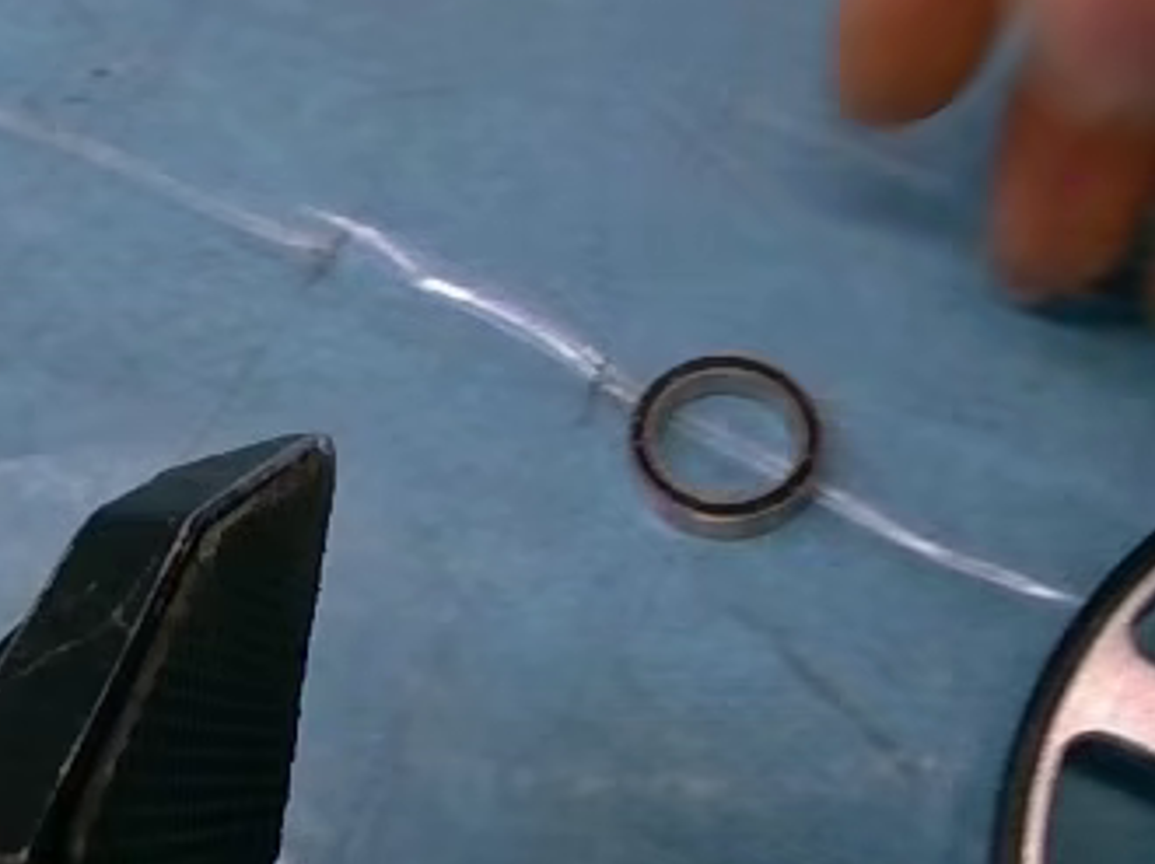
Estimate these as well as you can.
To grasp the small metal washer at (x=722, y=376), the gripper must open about 0.02 m.
